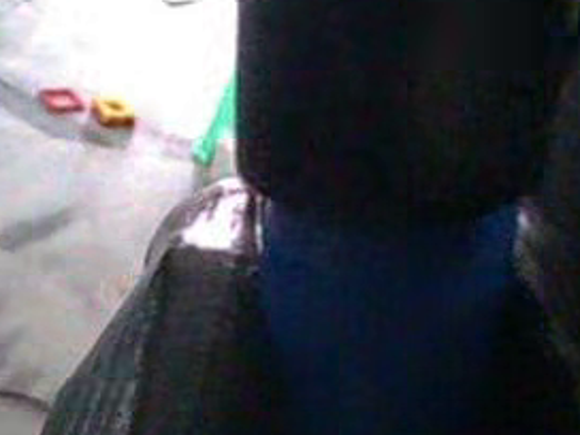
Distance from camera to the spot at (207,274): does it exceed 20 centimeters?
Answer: No
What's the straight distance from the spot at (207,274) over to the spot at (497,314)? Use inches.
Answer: 0.9 inches
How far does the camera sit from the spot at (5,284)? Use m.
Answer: 1.192 meters
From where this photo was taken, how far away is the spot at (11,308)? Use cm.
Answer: 116.2 centimeters
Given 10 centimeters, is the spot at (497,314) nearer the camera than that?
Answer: Yes
